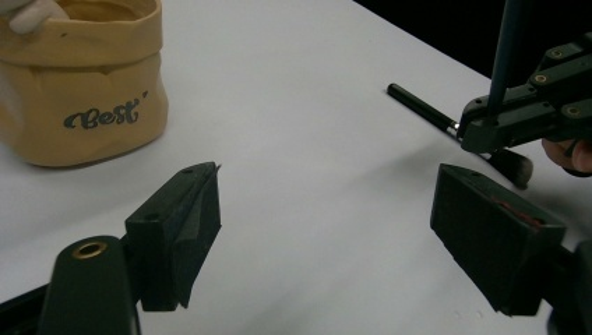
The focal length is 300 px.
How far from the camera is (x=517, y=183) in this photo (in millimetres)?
264

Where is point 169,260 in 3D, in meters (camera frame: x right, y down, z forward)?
(-0.028, 0.020, 0.065)

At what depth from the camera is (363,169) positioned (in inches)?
8.84

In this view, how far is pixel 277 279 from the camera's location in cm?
14.7

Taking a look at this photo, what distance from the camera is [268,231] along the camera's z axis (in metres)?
0.17

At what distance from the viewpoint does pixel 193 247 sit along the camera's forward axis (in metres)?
0.08

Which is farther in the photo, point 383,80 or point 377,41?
point 377,41

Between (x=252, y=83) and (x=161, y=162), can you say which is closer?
(x=161, y=162)

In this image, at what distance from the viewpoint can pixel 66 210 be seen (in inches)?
5.65

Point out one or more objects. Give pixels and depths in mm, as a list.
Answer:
- stick [506,48]: 121 mm
- black brush [426,110]: 300 mm
- pouch [84,90]: 133 mm

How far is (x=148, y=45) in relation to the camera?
144 millimetres

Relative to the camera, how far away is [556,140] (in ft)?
0.52

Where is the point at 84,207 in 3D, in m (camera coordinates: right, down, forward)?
(-0.103, 0.019, 0.146)

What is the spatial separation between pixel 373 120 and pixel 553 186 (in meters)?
0.18

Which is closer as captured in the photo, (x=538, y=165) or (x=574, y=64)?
(x=574, y=64)

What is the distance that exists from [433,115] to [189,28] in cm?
26.2

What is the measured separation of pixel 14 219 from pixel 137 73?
85 mm
